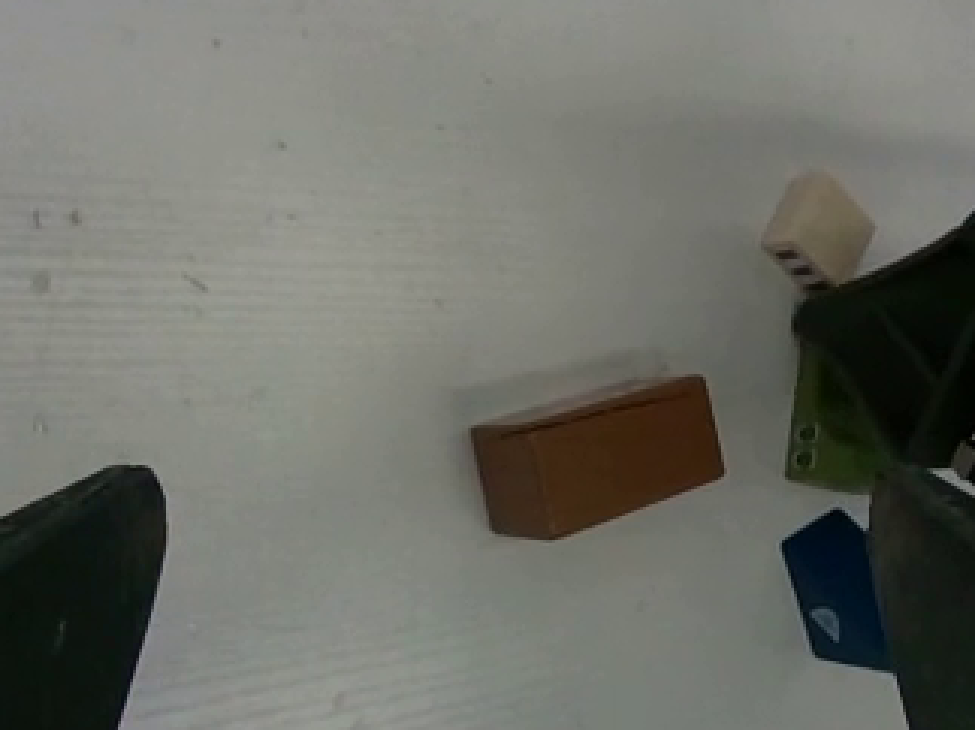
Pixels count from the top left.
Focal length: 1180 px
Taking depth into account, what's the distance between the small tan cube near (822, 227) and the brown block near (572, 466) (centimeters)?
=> 13.4 cm
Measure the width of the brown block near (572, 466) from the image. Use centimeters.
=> 3.1 cm
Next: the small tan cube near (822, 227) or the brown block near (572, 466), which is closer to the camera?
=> the brown block
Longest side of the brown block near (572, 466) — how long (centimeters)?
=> 6.5 cm
